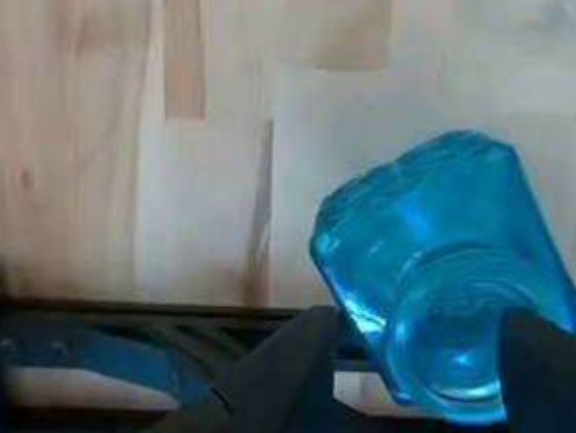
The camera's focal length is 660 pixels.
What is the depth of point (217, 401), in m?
0.07
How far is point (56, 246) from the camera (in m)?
0.28
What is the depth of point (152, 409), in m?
0.30
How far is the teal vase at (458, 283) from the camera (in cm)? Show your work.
Real span ≈ 5.7 cm
Endpoints: (358, 335), (550, 236)
Span in pixels = √((550 − 358)² + (335 − 236)²) = 216 px
Depth = focal length × real span ÷ span in pixels = 660 × 5.7 ÷ 216 = 17.4 cm
